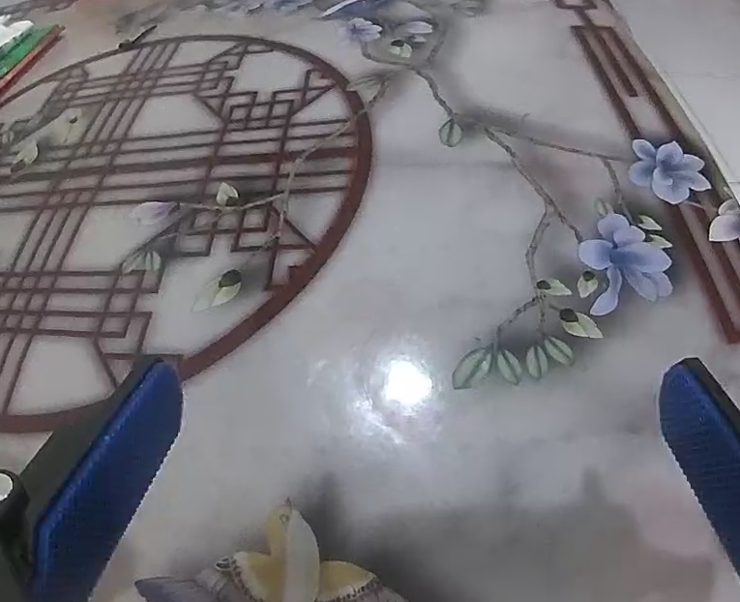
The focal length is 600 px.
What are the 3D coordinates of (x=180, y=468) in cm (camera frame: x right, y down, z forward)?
(-8.8, 8.0, 25.9)

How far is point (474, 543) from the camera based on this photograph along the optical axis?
22.6cm

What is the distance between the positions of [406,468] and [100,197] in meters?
0.287

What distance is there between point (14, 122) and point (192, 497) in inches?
16.80

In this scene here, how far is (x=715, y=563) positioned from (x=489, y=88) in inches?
14.18

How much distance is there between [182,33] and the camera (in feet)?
1.811

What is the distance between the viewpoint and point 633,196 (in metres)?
0.338

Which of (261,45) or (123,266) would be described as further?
(261,45)

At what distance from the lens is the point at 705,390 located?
91 mm

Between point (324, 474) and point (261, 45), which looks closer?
point (324, 474)

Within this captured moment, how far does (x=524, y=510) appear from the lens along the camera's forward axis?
0.761 ft

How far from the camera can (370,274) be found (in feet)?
1.057

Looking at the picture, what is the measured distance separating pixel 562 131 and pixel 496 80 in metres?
0.081

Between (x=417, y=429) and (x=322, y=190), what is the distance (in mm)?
174

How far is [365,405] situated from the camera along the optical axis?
10.74 inches

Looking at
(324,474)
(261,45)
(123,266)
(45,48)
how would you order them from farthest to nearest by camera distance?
(45,48) → (261,45) → (123,266) → (324,474)

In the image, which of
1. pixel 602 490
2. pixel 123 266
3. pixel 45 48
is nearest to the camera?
pixel 602 490

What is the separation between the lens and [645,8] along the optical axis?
2.103 m

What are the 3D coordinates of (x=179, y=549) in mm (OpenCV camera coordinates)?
(-83, 110, 234)

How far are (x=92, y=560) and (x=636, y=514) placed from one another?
215 mm

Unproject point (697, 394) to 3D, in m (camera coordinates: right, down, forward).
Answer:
(0.056, 0.018, 0.091)

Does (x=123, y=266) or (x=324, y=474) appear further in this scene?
(x=123, y=266)

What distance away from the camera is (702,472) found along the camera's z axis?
0.289 feet
